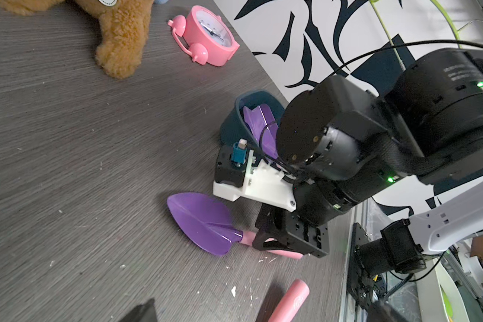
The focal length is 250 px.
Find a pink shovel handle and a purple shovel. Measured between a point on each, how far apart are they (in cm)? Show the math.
Pink shovel handle: pixel (286, 309), depth ≈ 31.4 cm
Purple shovel: pixel (202, 216), depth ≈ 30.7 cm
Offset in the image plane ≈ 15.2 cm
Depth offset = 31.4 - 30.7 = 0.7 cm
Distance = √(offset in the image plane² + depth offset²) = √(15.2² + 0.7²) = 15.2 cm
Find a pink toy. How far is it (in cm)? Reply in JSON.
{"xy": [210, 39], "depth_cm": 46.9}
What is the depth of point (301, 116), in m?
0.184
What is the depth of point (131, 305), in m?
0.226
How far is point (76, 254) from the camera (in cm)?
21.4
